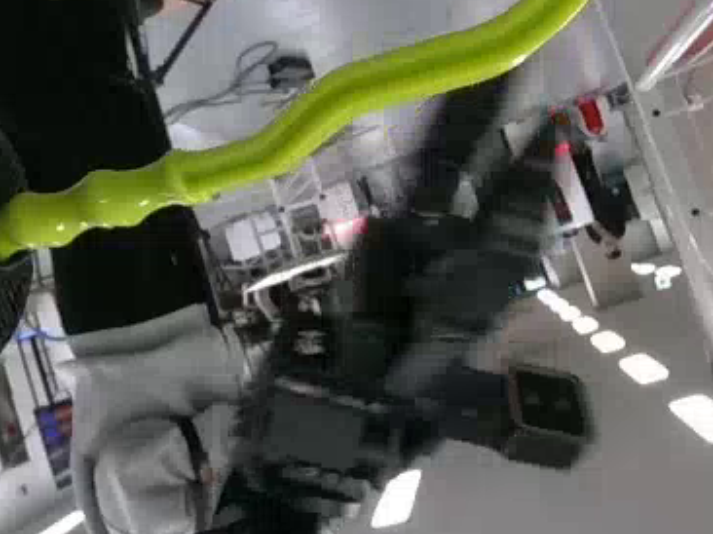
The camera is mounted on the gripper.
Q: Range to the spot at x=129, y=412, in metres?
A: 1.442
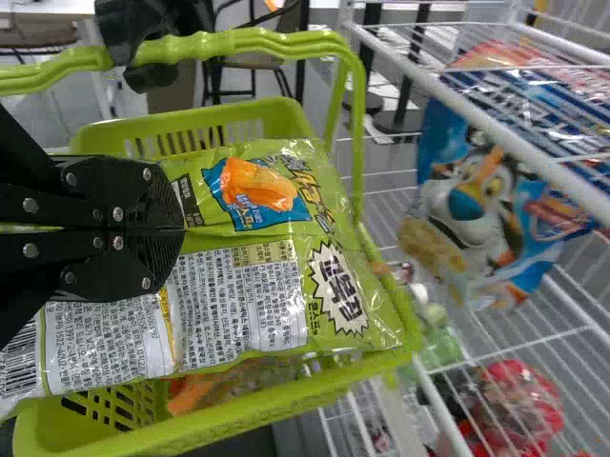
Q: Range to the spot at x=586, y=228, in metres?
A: 0.370
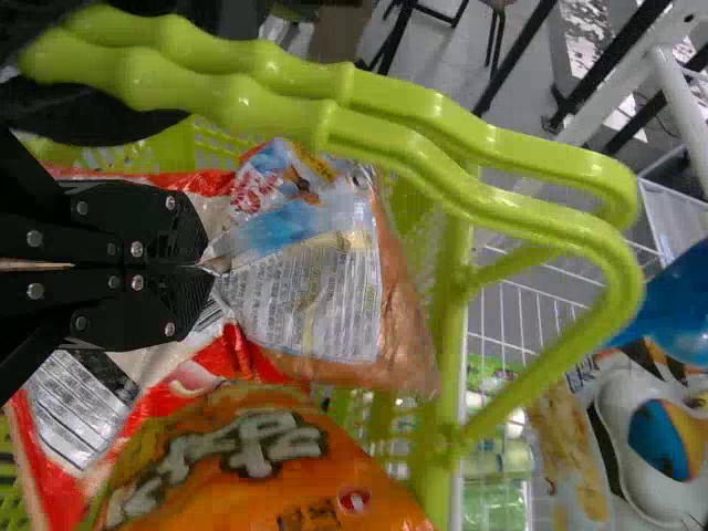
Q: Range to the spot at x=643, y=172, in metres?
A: 1.971
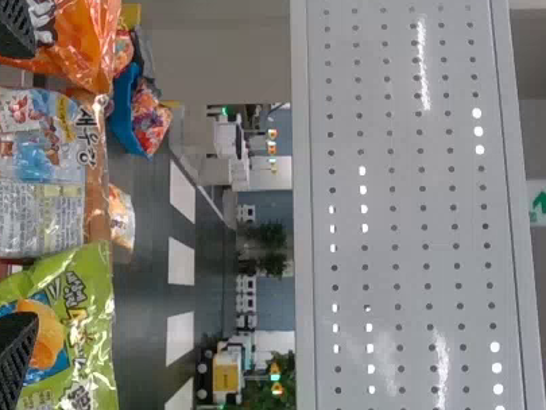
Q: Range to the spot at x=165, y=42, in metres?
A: 1.886
